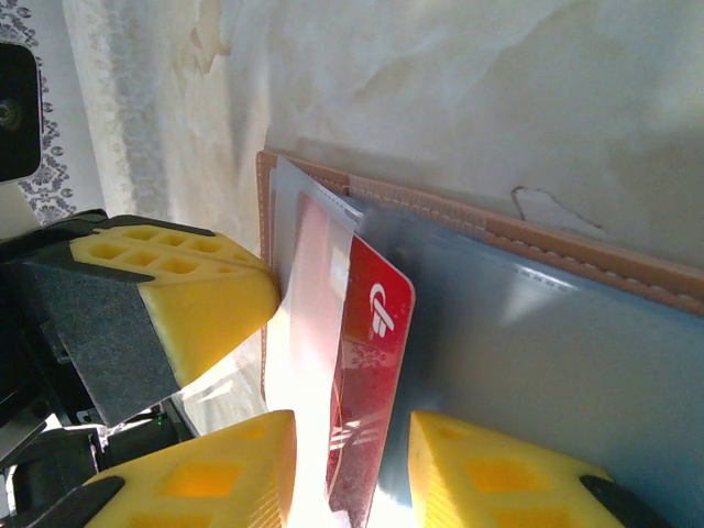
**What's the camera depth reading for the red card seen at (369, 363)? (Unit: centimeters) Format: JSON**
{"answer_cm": 9.5}

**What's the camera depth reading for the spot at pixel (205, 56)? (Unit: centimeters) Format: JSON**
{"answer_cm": 18.1}

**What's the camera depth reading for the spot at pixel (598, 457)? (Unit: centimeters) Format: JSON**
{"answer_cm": 7.1}

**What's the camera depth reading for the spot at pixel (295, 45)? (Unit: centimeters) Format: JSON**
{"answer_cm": 12.3}

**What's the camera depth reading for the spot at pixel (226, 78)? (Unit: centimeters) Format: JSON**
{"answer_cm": 16.8}

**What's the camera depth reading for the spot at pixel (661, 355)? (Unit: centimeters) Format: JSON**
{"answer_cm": 6.1}

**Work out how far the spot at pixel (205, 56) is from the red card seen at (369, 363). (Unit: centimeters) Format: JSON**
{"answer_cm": 15.4}

